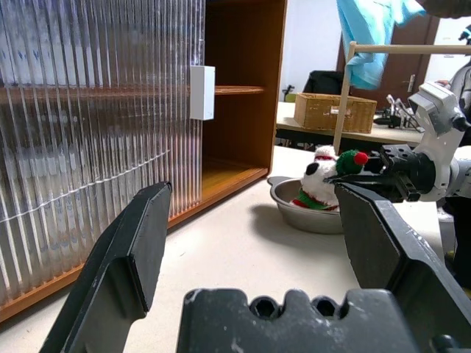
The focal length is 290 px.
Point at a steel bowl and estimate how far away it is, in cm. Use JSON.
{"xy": [313, 220], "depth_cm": 35.2}
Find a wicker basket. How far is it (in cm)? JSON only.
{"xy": [316, 110], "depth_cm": 117.4}
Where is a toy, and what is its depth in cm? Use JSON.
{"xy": [316, 195], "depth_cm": 35.3}
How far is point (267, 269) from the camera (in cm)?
28.9
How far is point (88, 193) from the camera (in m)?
0.25
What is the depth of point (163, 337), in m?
0.20
